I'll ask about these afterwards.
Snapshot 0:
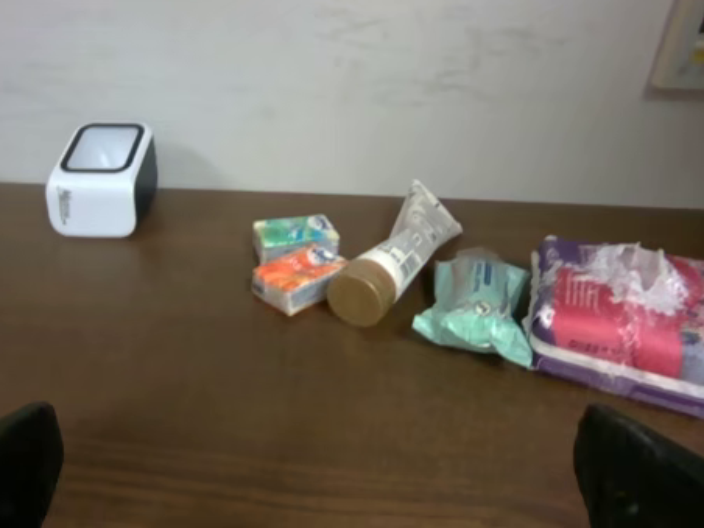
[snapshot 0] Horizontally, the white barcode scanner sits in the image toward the left.
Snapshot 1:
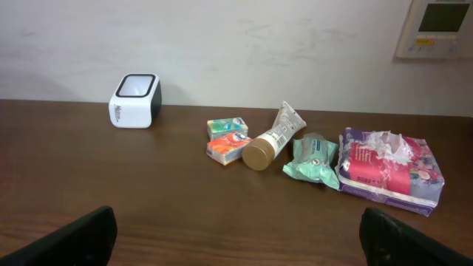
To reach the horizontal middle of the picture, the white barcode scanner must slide right.
